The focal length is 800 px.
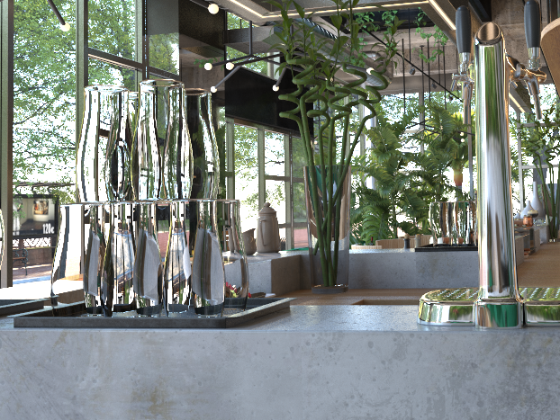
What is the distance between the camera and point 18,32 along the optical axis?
6889mm

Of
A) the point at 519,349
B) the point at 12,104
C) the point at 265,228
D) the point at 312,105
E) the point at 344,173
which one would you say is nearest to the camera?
the point at 519,349

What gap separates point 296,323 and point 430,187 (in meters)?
11.4

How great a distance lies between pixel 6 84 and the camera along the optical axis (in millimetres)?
6695

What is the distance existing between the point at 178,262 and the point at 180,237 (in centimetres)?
4

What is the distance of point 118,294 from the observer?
142 centimetres

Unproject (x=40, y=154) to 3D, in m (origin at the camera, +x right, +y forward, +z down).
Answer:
(-2.00, 7.13, -0.48)

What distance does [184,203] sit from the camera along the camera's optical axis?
1382mm

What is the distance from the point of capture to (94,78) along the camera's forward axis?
7.84 meters

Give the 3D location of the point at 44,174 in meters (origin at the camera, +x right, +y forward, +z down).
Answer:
(-1.98, 7.18, -0.31)

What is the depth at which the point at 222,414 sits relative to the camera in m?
1.31

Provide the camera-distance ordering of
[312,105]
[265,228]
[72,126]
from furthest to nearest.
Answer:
[312,105] → [72,126] → [265,228]

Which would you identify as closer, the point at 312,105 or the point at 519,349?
the point at 519,349

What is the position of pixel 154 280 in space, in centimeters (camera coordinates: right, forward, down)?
(-21, 144, 12)

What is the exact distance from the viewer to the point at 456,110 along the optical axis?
15453 millimetres

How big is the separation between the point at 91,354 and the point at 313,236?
191 cm

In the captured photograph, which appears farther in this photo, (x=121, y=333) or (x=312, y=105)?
(x=312, y=105)

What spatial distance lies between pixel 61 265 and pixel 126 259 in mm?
132

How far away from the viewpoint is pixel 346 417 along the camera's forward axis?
1229 mm

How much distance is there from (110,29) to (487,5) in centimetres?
529

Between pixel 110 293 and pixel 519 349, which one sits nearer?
pixel 519 349

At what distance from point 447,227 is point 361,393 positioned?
7.25 feet

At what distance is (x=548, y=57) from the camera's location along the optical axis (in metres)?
3.32
